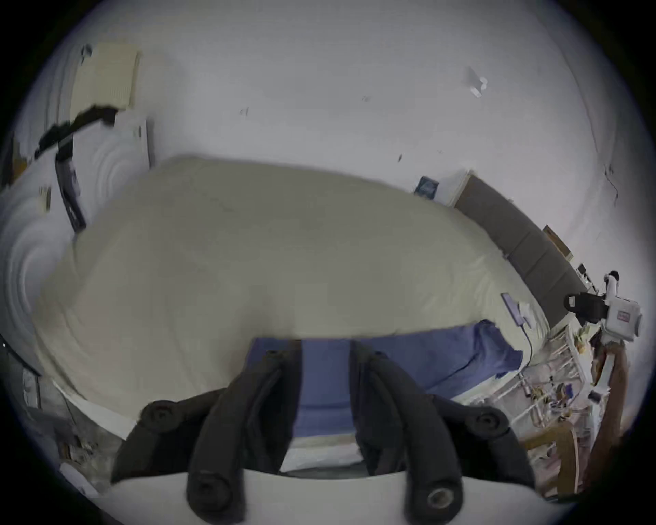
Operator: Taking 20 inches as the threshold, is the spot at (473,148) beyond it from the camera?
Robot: yes
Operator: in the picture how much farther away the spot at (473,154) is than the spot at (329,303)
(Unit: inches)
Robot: The difference in camera distance, the spot at (473,154) minus the spot at (329,303), is 26.0 inches.
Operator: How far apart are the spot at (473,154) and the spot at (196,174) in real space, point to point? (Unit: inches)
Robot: In the real scene, the spot at (473,154) and the spot at (196,174) are separated by 70.9 inches, point to point.
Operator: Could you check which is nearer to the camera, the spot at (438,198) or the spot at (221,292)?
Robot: Comparing the spot at (438,198) with the spot at (221,292), the nearer to the camera is the spot at (221,292).
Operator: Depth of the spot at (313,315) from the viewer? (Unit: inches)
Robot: The spot at (313,315) sits 14.5 inches from the camera.
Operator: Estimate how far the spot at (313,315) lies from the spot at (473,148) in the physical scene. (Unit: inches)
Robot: The spot at (313,315) lies at a distance from the spot at (473,148) of about 64.0 inches.
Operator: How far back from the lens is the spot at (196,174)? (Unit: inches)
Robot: The image puts the spot at (196,174) at a depth of 26.4 inches.
